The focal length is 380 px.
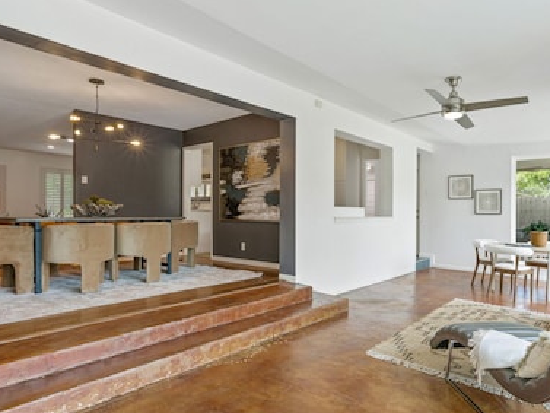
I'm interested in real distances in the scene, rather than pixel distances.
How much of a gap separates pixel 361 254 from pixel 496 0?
3.94 metres

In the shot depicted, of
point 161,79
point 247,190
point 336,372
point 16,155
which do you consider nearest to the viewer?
point 336,372

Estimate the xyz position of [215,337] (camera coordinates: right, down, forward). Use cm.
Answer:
(-46, 106, 310)

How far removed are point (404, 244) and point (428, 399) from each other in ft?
16.1

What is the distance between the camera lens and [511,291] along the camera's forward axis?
5387 millimetres

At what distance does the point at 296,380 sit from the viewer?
8.57 ft

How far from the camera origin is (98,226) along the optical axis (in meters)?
3.90

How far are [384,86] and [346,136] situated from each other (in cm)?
146

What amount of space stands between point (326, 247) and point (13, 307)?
131 inches

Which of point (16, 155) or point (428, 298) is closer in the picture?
point (428, 298)

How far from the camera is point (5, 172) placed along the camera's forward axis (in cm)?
1019

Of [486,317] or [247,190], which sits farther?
[247,190]

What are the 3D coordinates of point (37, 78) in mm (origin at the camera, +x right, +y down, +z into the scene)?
(-2716, -1481, 4734)

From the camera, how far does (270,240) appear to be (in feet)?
19.1

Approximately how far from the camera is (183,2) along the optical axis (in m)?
2.79

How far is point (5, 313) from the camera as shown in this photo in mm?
3208

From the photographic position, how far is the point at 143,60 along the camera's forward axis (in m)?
3.22

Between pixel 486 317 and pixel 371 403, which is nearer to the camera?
pixel 371 403

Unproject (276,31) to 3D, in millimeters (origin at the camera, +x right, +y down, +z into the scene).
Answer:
(33, -1419, 3130)

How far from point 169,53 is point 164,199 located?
4.05 m

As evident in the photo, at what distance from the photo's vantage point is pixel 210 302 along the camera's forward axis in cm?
363

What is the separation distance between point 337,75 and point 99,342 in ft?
10.7

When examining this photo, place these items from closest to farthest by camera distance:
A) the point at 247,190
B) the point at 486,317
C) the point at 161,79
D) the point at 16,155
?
the point at 161,79 → the point at 486,317 → the point at 247,190 → the point at 16,155
